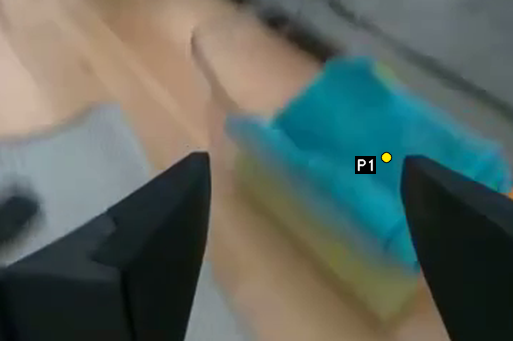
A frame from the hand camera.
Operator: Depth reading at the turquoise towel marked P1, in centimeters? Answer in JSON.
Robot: {"estimate_cm": 30.6}
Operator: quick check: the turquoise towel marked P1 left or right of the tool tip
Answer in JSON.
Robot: {"estimate": "right"}
